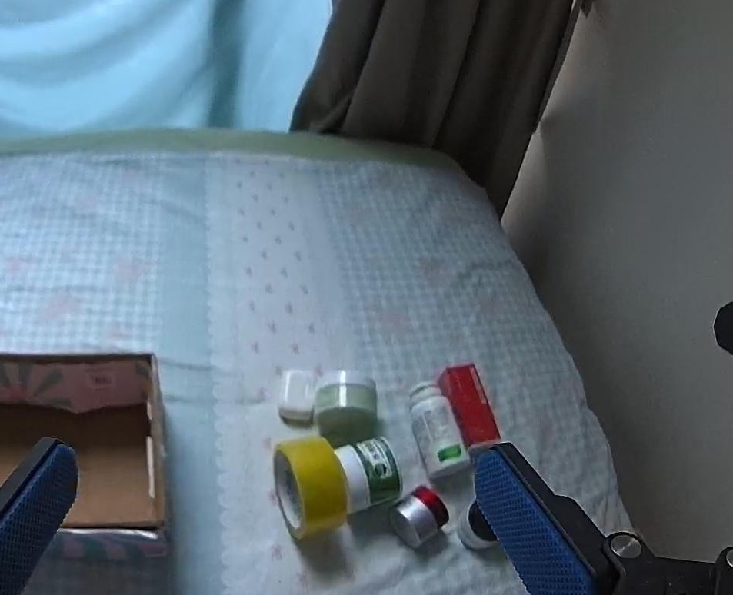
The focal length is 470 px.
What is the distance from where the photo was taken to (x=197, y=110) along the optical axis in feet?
3.317

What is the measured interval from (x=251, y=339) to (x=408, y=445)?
0.756 feet

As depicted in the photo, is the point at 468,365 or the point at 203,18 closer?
the point at 468,365

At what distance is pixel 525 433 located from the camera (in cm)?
57.3

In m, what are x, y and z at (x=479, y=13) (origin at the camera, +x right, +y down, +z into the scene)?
(0.243, -0.545, 0.786)

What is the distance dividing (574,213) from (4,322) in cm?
99.2

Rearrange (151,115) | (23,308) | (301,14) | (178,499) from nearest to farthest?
(178,499)
(23,308)
(301,14)
(151,115)

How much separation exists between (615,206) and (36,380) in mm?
918

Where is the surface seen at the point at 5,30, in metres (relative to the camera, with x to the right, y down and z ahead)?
(-0.749, -0.609, 0.686)

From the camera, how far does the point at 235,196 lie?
725mm

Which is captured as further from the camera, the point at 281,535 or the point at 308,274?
the point at 308,274

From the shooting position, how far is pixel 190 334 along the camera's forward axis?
551 mm

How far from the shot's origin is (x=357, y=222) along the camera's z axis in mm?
750

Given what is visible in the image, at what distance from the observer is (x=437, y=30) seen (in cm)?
78.8

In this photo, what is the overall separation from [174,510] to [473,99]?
0.935 metres

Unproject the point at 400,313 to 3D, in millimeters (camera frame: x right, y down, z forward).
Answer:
(47, 21, 654)

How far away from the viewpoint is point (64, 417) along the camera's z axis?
17.05 inches

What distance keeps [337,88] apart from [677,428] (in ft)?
2.833

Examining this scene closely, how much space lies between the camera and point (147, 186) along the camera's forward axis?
694 millimetres

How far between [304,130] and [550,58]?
0.542 meters

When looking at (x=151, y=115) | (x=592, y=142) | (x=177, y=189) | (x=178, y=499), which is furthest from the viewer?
(x=151, y=115)

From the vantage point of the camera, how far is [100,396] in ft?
1.427

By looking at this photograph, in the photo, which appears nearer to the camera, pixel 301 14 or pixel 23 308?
pixel 23 308
